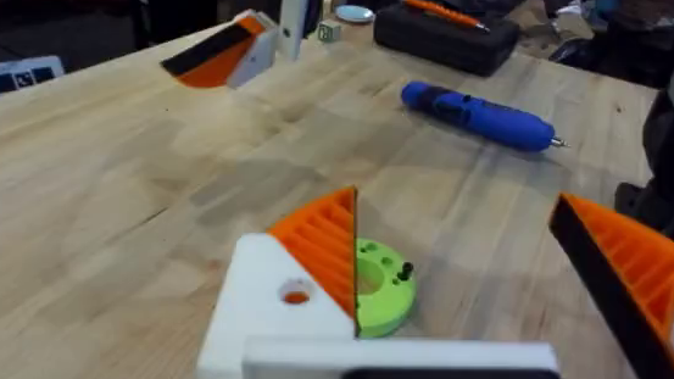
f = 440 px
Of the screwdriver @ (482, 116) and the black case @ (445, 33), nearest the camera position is the screwdriver.
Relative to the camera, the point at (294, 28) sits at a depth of 35 cm.
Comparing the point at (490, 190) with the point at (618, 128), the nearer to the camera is the point at (490, 190).
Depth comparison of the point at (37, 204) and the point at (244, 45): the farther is the point at (37, 204).
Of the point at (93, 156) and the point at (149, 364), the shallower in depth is the point at (149, 364).
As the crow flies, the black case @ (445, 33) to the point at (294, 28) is 46 cm.
